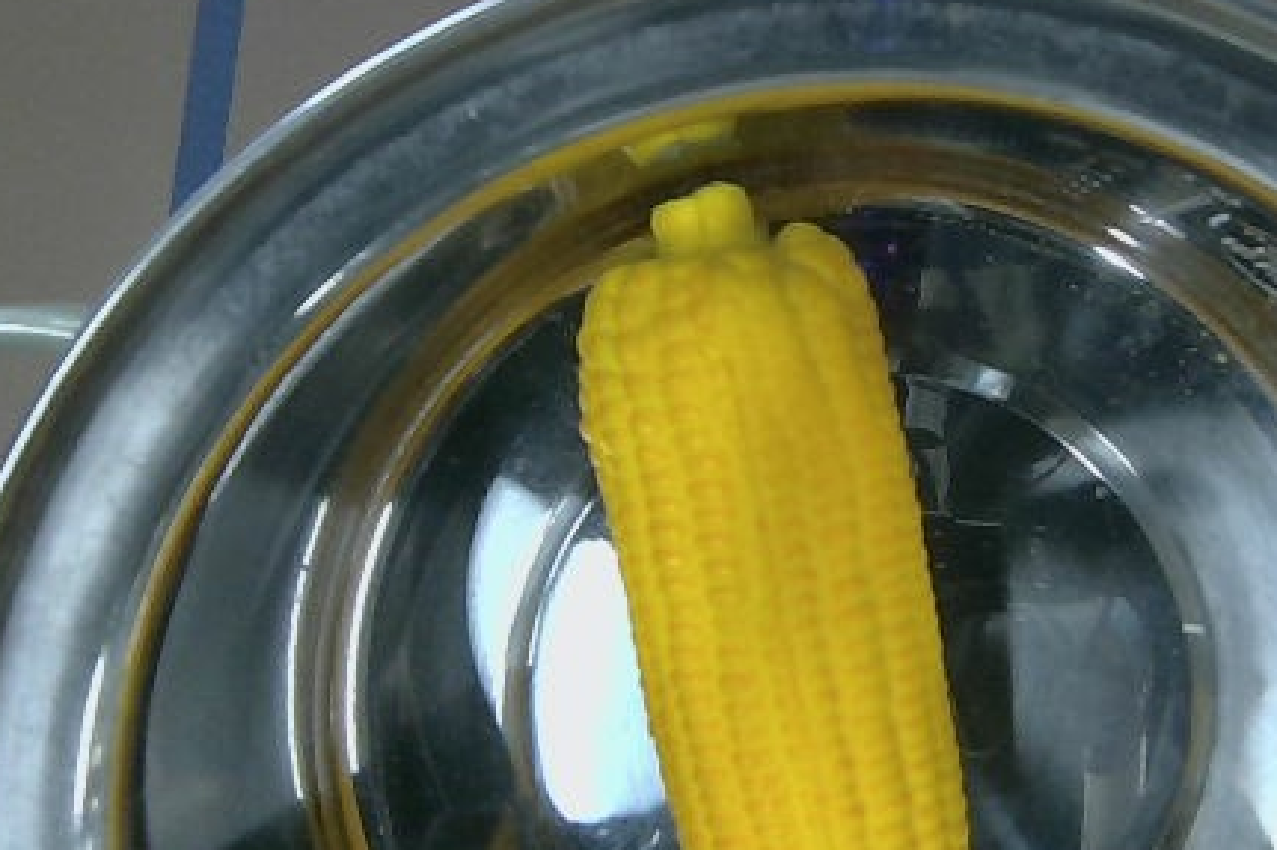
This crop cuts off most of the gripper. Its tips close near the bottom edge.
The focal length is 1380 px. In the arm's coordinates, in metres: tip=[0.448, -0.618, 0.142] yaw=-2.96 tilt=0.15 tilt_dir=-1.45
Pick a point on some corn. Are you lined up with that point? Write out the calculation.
Corn: pixel (735, 378)
Spot straight below the gripper: (905, 744)
Offset right in the image ≈ -0.023 m
Offset up in the image ≈ 0.055 m
Image right, in the arm's axes = (cos(yaw), sin(yaw)) = (cos(-2.96), sin(-2.96)) = (-0.984, -0.181)
Image up, in the arm's axes = (-sin(yaw), cos(yaw)) = (0.181, -0.984)
Move = offset right × image right + offset up × image up = -0.023 × (-0.984, -0.181) + 0.055 × (0.181, -0.984) = (0.033, -0.050) m
Goal = tip + move = (0.448, -0.618) + (0.033, -0.050) = (0.481, -0.668) m
Distance to move = √(0.033² + (-0.050)²) = 0.060 m
Lined up (within 0.02 m)? 0.060 ≥ 0.02, so no
